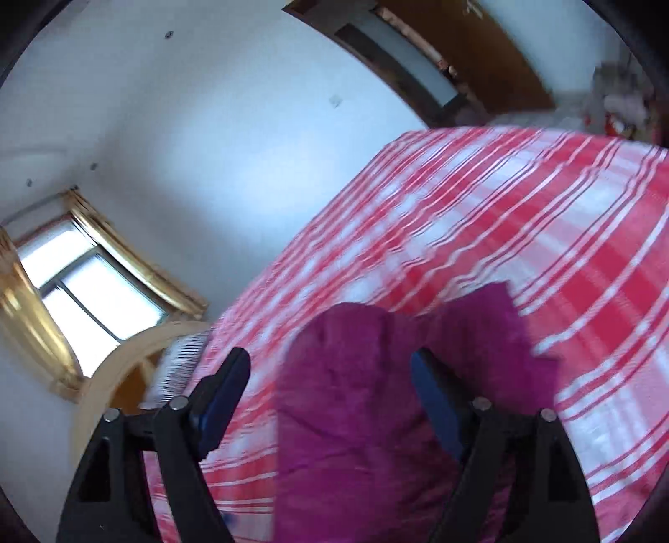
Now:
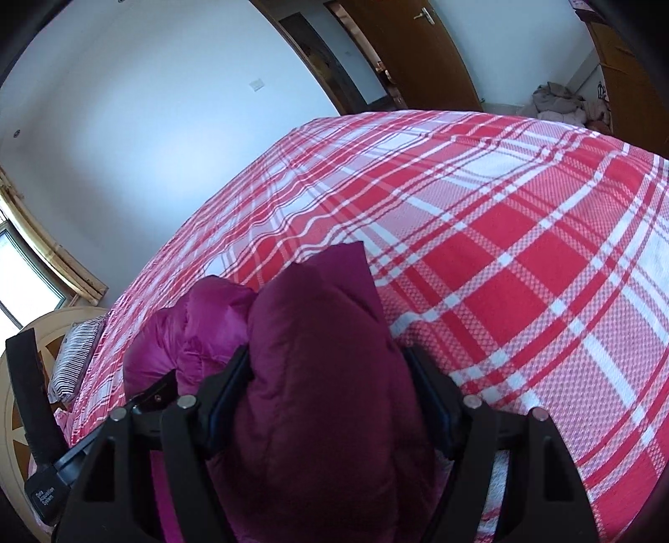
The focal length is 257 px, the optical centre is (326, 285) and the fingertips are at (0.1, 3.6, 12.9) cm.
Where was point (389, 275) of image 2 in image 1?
[536, 304]
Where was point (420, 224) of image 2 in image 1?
[552, 260]
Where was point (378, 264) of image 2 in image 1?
[526, 295]
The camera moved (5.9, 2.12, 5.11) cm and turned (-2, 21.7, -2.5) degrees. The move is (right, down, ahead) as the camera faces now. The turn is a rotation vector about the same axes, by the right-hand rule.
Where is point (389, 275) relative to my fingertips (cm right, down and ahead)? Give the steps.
In image 1: (536, 304)
Lens distortion: too large to triangulate
Depth ≈ 15.3 cm
Right of the camera = (x - centre x) · depth / focal length = (389 - 326) · 15.3 / 257 = 3.8 cm
Down from the camera = (y - centre y) · depth / focal length = (275 - 285) · 15.3 / 257 = -0.6 cm
Offset = (right, down, depth) - fingertips = (3.8, -0.6, 15.3) - (0.1, 3.6, 12.9) = (3.7, -4.2, 2.4) cm
Is that point where the fingertips would close? no
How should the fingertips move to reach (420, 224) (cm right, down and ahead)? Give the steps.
In image 1: (552, 260)
Lens distortion: large, but it has little effect on this depth
Without the rotation = (552, 260) rotated by (2, -21.7, 2.5) degrees = (419, 263)
Shift in y = 263 - 224 = 39 px
Pixels from centre = 263 - 285 = -22 px
Depth = (focal length · move down - pixels from centre · move ahead) / shift = (257 · 2.12 - (-22) · 5.11) / 39 = (544.84 - (-112.42)) / 39 = 657.26 / 39 = 16.9 cm
Right of the camera ≈ 6.5 cm
Down from the camera ≈ -4.3 cm
Offset = (right, down, depth) - fingertips = (6.5, -4.3, 16.9) - (0.1, 3.6, 12.9) = (6.4, -7.9, 4.0) cm
Is that point where the fingertips would close? no
